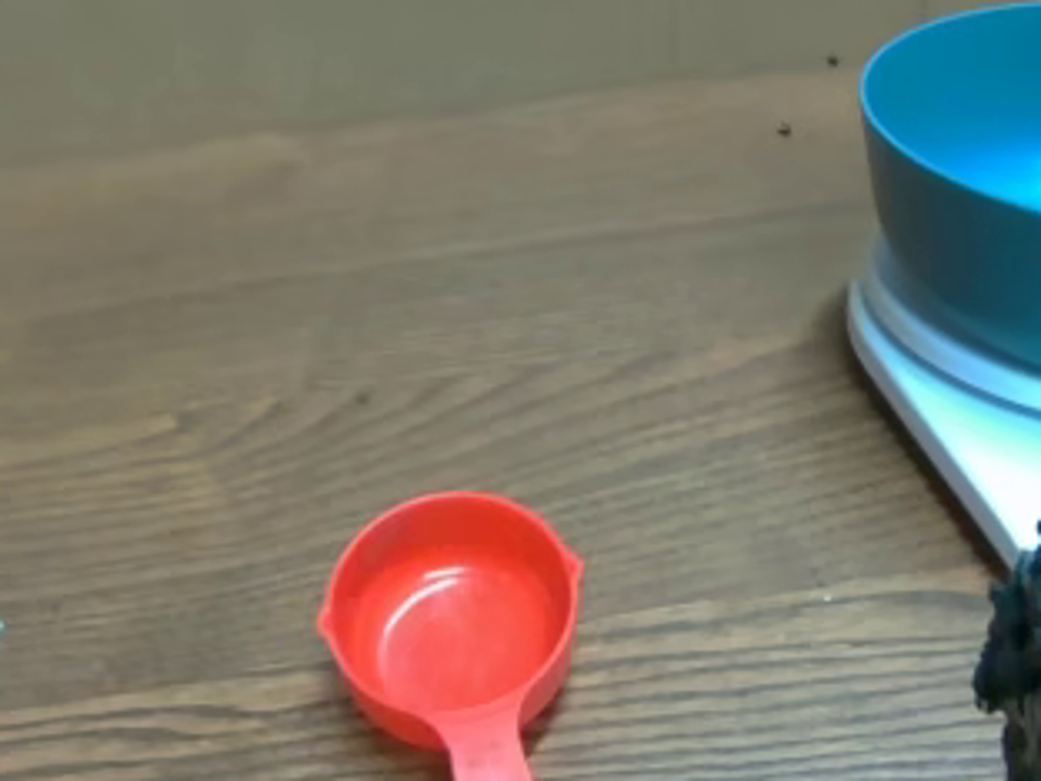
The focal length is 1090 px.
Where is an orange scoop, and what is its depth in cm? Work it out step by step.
Location: (452, 615)
Opposite edges: (328, 645), (566, 676)
Size in the image = sqrt((566 - 328)**2 + (676 - 645)**2) = 240 px
True size ~ 6.0 cm
Depth = focal length * true size / size in the image = 1090 * 6.0 / 240 = 27.2 cm
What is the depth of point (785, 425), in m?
0.36
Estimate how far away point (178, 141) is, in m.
0.61
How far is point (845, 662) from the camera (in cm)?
28.1
